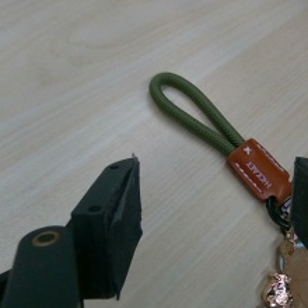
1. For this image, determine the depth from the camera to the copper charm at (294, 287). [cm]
14.7 centimeters
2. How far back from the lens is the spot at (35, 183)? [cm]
16.0 centimeters
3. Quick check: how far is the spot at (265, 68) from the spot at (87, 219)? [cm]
17.9 centimeters
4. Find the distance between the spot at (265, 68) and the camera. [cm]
20.4 centimeters
